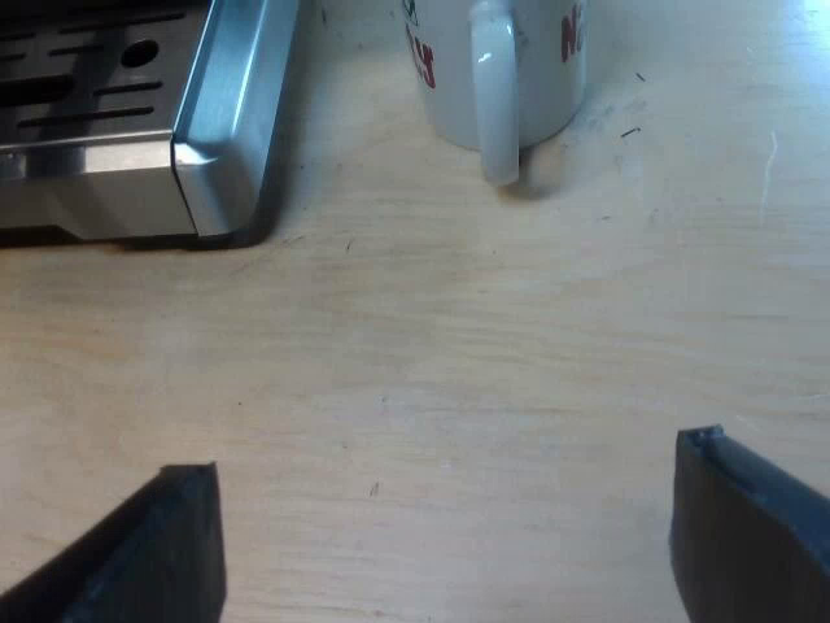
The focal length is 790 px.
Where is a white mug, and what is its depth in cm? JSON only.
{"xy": [499, 72], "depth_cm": 29.9}
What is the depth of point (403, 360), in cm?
32.5
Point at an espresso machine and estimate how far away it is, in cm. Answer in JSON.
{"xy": [208, 130], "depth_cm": 33.6}
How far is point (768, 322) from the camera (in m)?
0.307
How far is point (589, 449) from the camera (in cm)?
29.2
